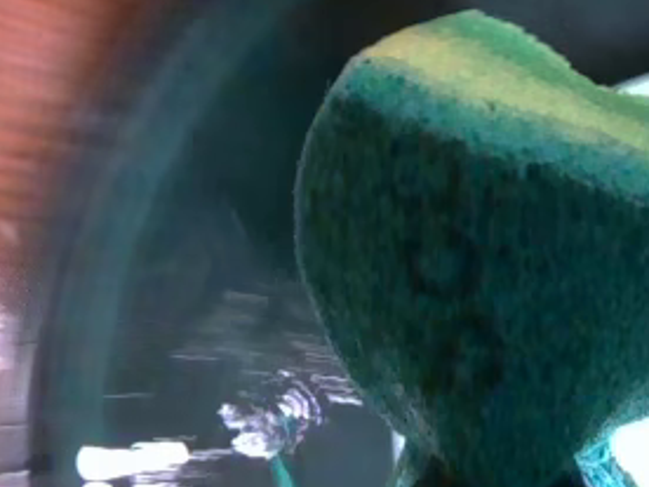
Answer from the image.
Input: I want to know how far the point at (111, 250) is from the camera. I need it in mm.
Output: Its depth is about 201 millimetres.
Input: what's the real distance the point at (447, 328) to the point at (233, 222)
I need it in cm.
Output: Close to 13.0 centimetres.
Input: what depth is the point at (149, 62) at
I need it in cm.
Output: 19.2 centimetres, roughly.
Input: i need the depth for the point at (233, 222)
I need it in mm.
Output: Depth: 205 millimetres.
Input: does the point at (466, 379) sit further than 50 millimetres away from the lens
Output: yes
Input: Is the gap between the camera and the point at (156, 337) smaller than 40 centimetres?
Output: yes
